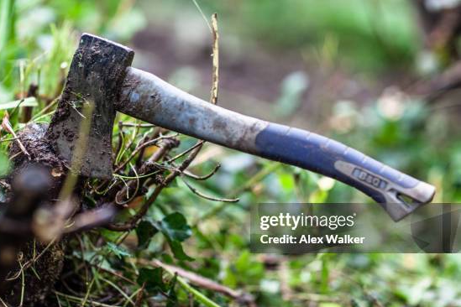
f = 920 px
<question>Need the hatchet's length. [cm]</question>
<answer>35.7 cm</answer>
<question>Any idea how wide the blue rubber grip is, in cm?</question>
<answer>3.3 cm</answer>
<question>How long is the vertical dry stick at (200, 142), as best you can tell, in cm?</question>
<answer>22.8 cm</answer>
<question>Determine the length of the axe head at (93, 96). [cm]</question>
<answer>12.7 cm</answer>
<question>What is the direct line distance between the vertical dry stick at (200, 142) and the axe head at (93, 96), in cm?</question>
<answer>11.7 cm</answer>
